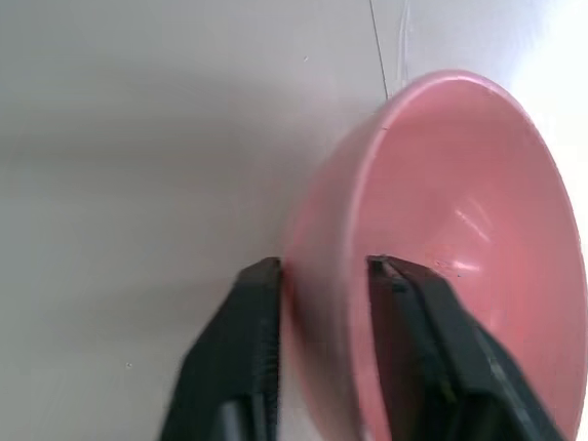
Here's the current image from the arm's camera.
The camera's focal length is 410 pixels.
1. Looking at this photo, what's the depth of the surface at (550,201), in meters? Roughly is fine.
0.16 m
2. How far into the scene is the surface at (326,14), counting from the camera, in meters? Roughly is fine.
0.17 m
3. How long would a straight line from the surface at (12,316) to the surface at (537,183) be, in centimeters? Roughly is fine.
18 cm
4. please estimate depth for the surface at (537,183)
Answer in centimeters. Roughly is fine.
16 cm
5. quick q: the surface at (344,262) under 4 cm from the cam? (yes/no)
no
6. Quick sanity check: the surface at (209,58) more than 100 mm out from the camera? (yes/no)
yes
